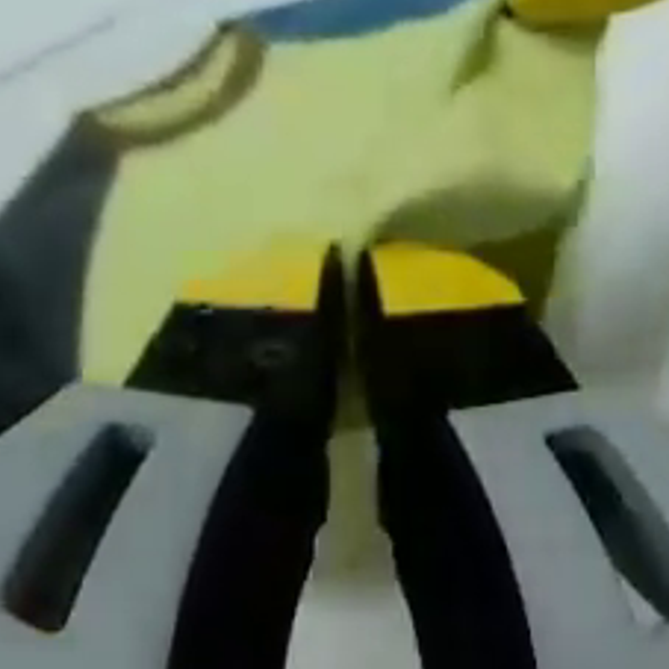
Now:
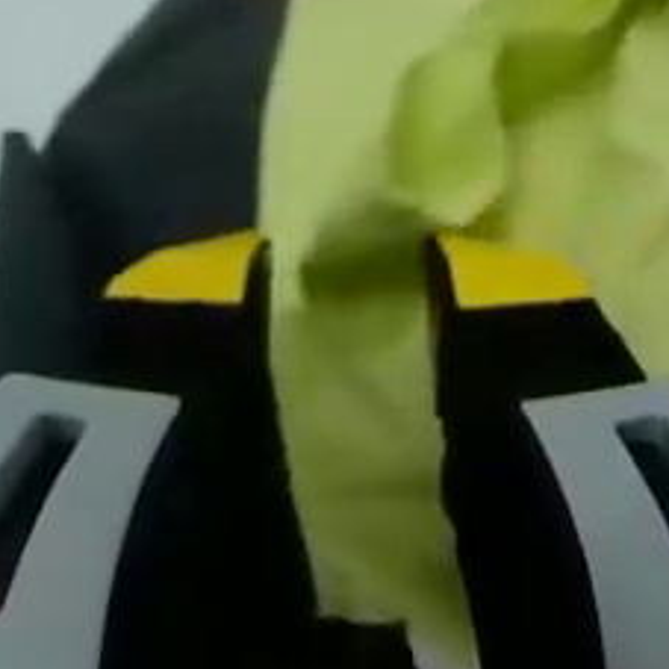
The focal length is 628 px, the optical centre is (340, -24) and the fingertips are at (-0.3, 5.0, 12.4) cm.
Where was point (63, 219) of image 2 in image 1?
out of view
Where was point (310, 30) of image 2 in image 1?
[131, 189]
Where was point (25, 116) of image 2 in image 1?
out of view
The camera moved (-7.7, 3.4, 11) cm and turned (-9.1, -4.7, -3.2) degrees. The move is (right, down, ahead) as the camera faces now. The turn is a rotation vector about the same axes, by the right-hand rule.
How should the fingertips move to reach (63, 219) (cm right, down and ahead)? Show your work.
Match in image 1: out of view, so can't triangulate
Depth by eye: about 13.8 cm
Right of the camera: about -7.0 cm
Down from the camera: about 6.1 cm
Offset = (right, down, depth) - fingertips = (-7.0, 6.1, 13.8) - (-0.3, 5.0, 12.4) = (-6.7, 1.1, 1.4) cm
Is that point where the fingertips would close? no
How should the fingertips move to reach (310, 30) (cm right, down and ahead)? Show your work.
Match in image 1: (131, 189)
Lens distortion: too large to triangulate
Depth by eye: about 20.3 cm
Right of the camera = (x - centre x) * depth / focal length = (310 - 340) * 20.3 / 628 = -1.0 cm
Down from the camera = (y - centre y) * depth / focal length = (30 - (-24)) * 20.3 / 628 = 1.7 cm
Offset = (right, down, depth) - fingertips = (-1.0, 1.7, 20.3) - (-0.3, 5.0, 12.4) = (-0.7, -3.3, 7.9) cm
Is that point where the fingertips would close? no
